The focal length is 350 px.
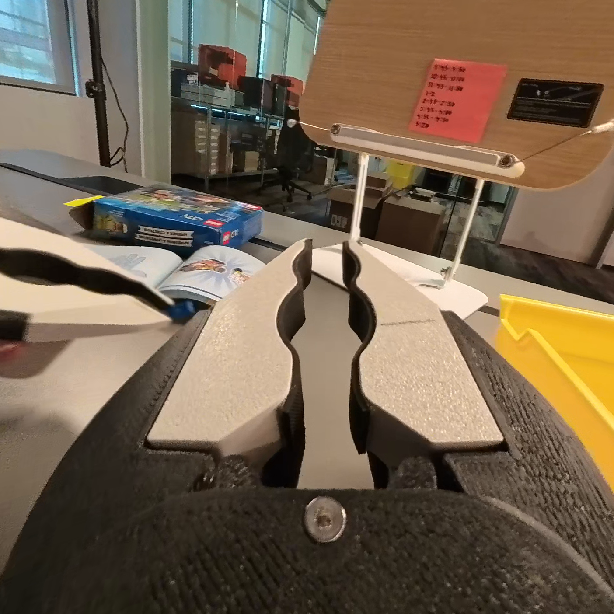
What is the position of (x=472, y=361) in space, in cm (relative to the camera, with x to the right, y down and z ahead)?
(3.8, 1.2, 8.0)

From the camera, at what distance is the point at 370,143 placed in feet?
1.24

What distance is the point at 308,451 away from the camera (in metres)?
0.21

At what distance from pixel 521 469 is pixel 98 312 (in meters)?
0.18

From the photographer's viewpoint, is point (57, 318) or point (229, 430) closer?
point (229, 430)

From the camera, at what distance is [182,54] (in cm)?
376.0

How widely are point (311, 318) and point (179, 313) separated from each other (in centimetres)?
11.5

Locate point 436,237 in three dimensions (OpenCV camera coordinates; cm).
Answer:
(104.9, -57.3, 272.6)

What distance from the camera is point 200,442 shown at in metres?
0.07

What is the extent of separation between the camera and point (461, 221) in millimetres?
4432

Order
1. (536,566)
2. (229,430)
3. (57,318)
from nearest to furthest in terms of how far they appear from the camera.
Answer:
(536,566) → (229,430) → (57,318)

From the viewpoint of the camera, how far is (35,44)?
2.65 metres

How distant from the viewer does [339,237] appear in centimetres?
58.6

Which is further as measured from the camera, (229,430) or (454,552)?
(229,430)

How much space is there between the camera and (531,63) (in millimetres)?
306

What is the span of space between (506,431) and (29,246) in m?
0.21

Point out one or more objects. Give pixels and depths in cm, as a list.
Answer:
- wooden book stand (499, 54): 31.9 cm
- blue toy box (176, 218): 40.2 cm

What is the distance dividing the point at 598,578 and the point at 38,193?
2.327 ft
